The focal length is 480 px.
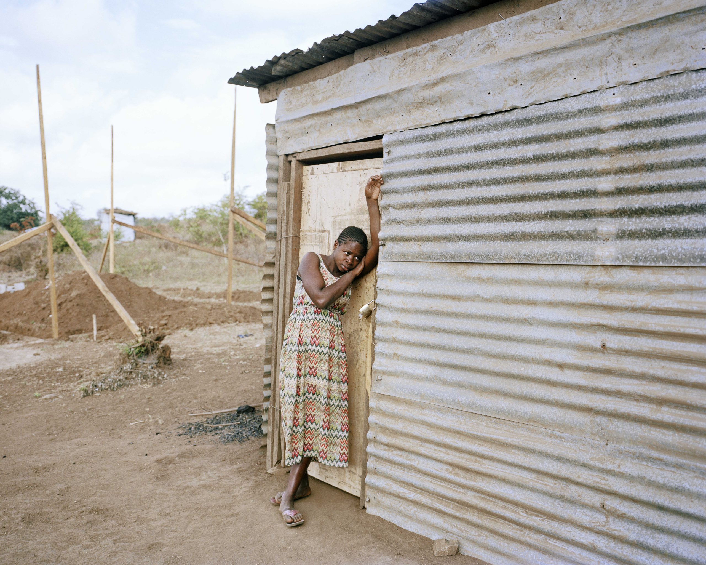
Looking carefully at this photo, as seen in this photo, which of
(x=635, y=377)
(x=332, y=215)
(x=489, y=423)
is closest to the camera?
(x=635, y=377)

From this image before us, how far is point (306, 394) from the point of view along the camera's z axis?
11.1 feet

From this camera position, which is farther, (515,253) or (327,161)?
(327,161)

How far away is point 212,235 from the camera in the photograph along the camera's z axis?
24203mm

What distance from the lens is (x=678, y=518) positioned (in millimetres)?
2182

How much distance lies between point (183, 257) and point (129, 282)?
953 centimetres

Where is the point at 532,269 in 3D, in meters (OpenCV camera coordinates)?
(0.98, -0.07, 2.63)

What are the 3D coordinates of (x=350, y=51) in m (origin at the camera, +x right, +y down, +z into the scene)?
(-0.02, -1.70, 3.57)

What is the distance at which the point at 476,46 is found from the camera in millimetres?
2859

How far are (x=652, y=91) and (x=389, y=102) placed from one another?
1.59 m

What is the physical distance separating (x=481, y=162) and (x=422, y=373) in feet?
4.41

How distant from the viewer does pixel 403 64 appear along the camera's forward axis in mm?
3219

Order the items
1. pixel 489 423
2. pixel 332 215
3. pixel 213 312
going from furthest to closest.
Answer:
pixel 213 312 → pixel 332 215 → pixel 489 423

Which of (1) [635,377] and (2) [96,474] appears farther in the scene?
(2) [96,474]

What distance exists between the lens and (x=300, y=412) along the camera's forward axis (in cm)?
337

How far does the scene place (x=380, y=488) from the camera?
330cm

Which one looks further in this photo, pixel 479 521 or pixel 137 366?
pixel 137 366

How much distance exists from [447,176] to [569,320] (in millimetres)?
1115

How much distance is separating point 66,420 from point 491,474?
4.90 m

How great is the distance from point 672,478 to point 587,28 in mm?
2197

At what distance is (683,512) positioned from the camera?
216 centimetres

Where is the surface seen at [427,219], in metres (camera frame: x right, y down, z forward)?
(0.47, -0.40, 3.08)

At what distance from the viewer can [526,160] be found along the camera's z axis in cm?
263
